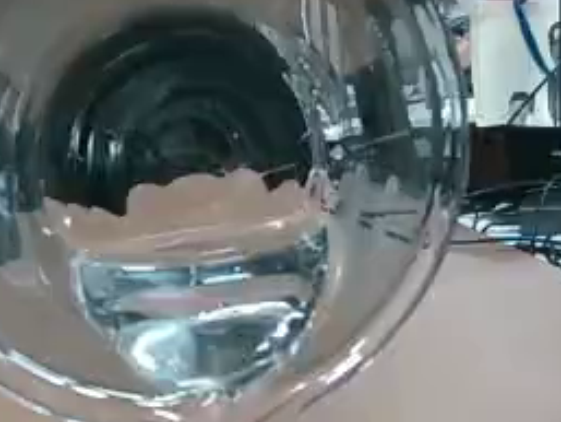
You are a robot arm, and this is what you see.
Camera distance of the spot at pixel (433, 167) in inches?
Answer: 6.9
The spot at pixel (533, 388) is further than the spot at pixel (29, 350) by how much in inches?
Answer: 13.9
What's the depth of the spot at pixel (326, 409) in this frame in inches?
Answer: 20.8
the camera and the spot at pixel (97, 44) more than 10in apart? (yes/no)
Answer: no
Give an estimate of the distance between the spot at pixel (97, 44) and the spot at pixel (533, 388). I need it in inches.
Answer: 16.6
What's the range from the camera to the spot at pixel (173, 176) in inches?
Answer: 7.2
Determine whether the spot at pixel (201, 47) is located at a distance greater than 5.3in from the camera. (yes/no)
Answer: yes
